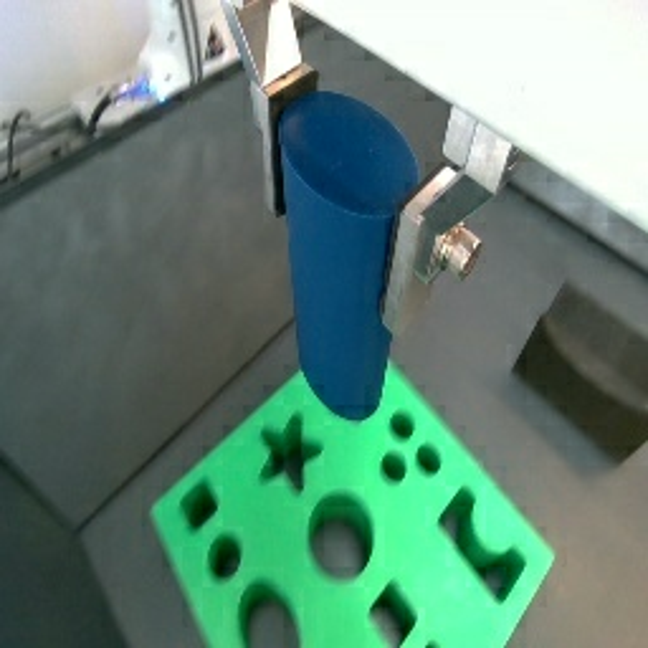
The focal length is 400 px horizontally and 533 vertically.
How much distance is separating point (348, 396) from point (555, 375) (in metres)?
0.322

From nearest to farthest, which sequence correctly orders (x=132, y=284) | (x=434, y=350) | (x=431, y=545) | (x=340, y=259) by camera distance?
(x=340, y=259), (x=431, y=545), (x=132, y=284), (x=434, y=350)

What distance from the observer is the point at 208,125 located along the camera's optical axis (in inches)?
16.20

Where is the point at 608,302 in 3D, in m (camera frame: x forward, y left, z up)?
(0.491, -0.366, 0.023)

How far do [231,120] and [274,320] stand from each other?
0.170 meters

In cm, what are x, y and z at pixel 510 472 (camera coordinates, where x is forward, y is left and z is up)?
(38.9, -19.2, -10.8)

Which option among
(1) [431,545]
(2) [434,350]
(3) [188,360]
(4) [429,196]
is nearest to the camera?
(4) [429,196]

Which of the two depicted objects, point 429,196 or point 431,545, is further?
point 431,545

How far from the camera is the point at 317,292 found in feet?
0.480

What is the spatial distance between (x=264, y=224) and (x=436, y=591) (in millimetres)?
318

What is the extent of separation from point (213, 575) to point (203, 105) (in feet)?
1.104

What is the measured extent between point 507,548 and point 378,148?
0.280 meters

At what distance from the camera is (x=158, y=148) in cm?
38.7

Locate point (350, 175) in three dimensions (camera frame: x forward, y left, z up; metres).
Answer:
(0.126, -0.011, 0.036)

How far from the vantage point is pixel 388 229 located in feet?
0.407

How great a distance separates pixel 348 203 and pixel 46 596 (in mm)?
313

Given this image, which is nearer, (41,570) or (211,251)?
(41,570)

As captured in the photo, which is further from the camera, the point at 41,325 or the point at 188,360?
the point at 188,360

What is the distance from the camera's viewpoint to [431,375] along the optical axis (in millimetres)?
442

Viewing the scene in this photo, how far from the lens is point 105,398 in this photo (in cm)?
36.9

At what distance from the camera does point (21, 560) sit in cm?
28.4

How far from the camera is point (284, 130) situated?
13.5 cm

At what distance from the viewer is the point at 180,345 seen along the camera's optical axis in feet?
1.324
